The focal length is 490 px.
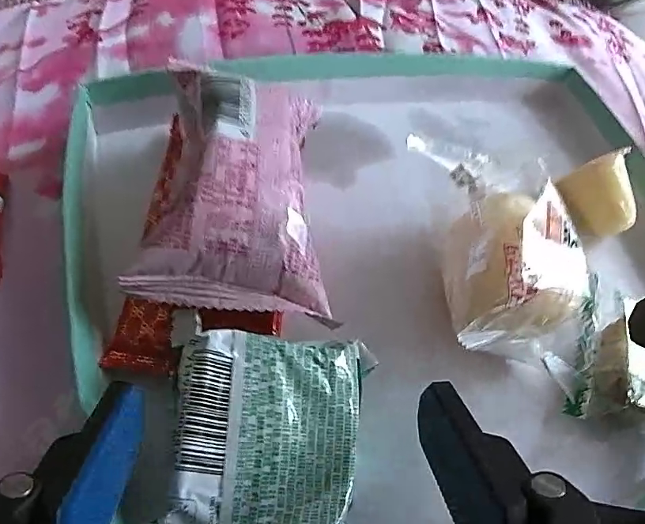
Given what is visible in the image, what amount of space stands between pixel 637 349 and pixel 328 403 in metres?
0.14

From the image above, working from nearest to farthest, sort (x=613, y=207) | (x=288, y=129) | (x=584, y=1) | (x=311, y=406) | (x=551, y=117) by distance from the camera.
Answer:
(x=311, y=406), (x=288, y=129), (x=613, y=207), (x=551, y=117), (x=584, y=1)

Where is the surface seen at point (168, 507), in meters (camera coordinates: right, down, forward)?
(-0.038, 0.062, 0.107)

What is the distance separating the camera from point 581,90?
0.27m

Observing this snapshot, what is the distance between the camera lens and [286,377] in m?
0.13

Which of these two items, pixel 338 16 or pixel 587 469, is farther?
pixel 338 16

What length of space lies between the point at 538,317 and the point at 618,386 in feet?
0.20

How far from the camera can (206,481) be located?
0.364ft

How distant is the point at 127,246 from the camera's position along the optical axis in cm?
17.6

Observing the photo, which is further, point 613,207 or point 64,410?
point 613,207

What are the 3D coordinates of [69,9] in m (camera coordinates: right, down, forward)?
(-0.164, -0.170, 0.260)

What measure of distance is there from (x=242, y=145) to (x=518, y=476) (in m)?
0.12

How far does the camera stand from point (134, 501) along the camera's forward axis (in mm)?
130

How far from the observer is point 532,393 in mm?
178

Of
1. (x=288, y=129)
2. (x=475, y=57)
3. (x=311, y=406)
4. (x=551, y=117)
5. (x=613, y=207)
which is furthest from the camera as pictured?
(x=551, y=117)

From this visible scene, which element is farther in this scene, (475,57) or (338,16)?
(338,16)

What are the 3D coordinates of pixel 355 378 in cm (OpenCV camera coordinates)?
(1.0, 3.4, 13.9)

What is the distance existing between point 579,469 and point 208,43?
28.2cm

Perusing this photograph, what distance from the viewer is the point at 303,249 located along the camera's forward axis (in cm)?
14.7

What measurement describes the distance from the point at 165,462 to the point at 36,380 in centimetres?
5.5

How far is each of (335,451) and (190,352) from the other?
0.05 metres

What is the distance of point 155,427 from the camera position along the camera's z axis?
0.14 metres

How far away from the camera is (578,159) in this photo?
0.26 metres
